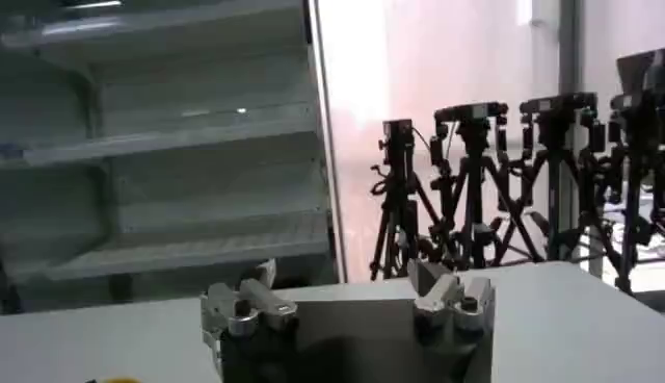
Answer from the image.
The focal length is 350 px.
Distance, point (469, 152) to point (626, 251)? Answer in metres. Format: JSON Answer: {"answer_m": 0.62}
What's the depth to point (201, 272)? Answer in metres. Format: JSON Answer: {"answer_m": 1.41}
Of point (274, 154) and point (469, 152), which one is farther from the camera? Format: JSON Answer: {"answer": "point (274, 154)"}
